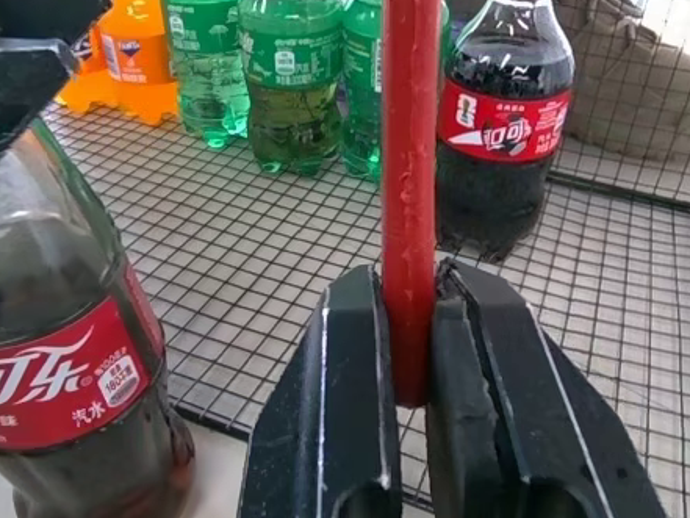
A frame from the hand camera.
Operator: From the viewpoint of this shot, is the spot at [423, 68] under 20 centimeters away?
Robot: yes
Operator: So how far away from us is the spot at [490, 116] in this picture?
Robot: It's roughly 27 centimeters from the lens.
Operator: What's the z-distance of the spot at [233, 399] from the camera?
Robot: I'd say 25 centimeters.
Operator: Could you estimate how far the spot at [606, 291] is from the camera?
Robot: Estimated at 31 centimeters.
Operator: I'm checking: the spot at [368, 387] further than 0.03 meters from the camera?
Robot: yes
